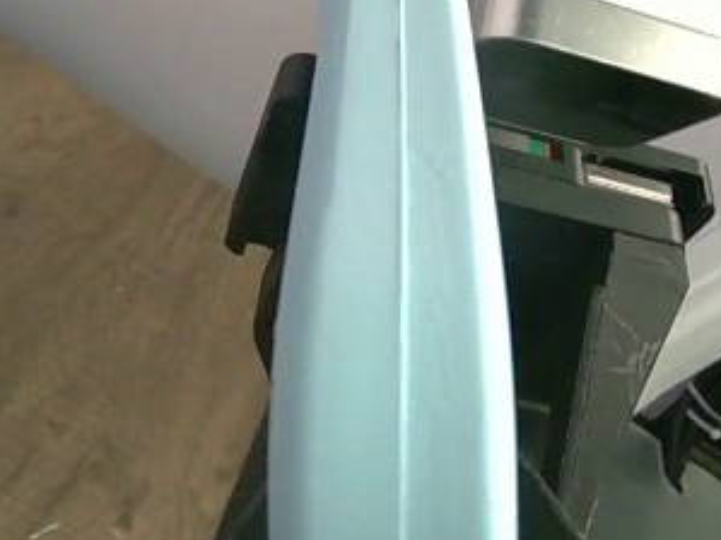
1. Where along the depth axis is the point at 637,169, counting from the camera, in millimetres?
Approximately 205 millimetres.
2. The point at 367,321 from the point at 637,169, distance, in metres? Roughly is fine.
Approximately 0.16 metres.
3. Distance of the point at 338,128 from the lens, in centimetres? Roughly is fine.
Approximately 7 centimetres.
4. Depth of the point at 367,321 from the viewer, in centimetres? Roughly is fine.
Approximately 6 centimetres.
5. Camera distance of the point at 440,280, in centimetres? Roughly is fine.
Approximately 6 centimetres.
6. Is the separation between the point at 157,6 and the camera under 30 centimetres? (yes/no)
No.
